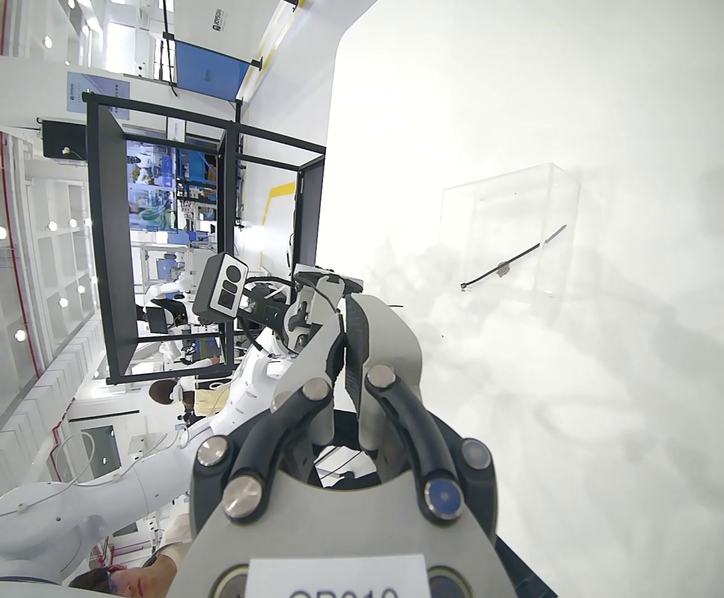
Q1. How far is the point at (110, 427) from me, looking through this camera? Give it in m. Number only.
A1. 3.657

Q2. Which sits further from the lens, the point at (310, 73) or the point at (289, 333)?
A2. point at (310, 73)

Q3. How far is the point at (507, 162) from me, looking through this camera? Give it in m. Number only.
A3. 0.236

Q4. How far from the camera would you say the point at (454, 16) is? Give it in m. Number only.
A4. 0.275

Q5. Is the point at (639, 193) nearer to the camera than the point at (424, 178), or the other way round?
A5. point at (639, 193)

